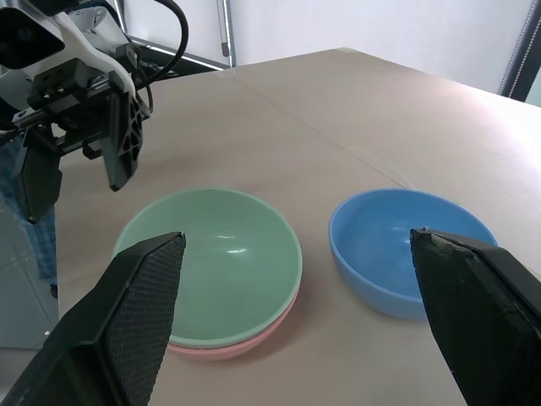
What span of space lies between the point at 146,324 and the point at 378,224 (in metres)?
0.288

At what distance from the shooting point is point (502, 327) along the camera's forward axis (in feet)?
0.201

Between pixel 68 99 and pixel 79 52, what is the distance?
0.031m

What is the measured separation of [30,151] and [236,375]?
0.207 m

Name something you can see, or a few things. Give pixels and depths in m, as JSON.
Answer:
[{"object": "pink bowl", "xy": [247, 342], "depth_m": 0.227}]

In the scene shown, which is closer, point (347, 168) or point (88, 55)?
point (88, 55)

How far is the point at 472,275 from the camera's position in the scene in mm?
70

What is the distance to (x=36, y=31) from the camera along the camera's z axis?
0.185 meters

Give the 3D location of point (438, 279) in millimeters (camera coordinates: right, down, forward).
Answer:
(43, 19, 84)

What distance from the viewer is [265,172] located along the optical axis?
1.461 feet

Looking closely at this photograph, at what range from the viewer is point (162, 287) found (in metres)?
0.083

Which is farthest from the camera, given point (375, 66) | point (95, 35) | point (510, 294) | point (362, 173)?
point (375, 66)

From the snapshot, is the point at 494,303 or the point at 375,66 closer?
the point at 494,303

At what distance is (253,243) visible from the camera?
31.2 cm

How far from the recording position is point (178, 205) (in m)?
0.292

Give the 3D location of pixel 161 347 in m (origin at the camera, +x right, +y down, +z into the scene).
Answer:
(-0.026, 0.035, 0.082)

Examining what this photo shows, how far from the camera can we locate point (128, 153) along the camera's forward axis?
0.789 ft

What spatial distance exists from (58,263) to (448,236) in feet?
1.167
